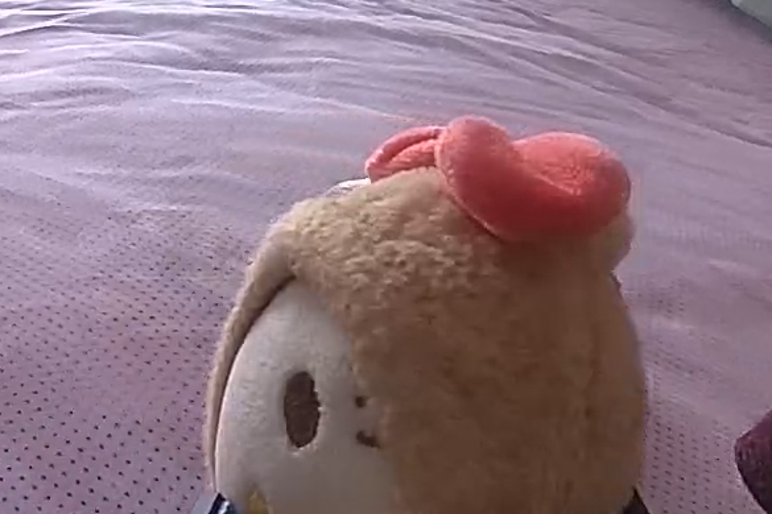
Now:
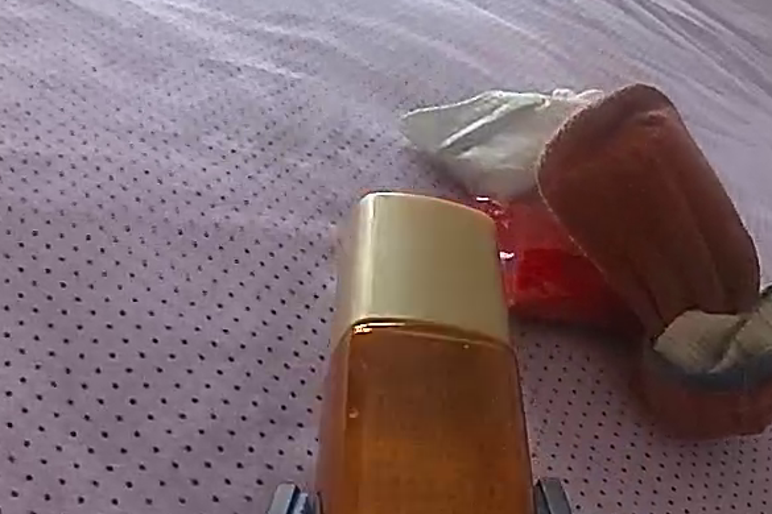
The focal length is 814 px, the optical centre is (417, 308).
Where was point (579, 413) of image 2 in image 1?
hidden
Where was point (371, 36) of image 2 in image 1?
[250, 157]
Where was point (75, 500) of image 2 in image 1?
out of view
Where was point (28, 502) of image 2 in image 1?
out of view
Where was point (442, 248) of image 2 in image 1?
moved
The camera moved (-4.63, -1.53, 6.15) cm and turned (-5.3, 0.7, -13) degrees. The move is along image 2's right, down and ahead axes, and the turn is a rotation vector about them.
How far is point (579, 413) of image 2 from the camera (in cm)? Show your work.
In image 1: hidden, so can't triangulate
Depth ≈ 21.2 cm
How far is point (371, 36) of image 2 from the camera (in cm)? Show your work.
In image 1: (250, 157)
Lens distortion: too large to triangulate
Depth ≈ 32.8 cm
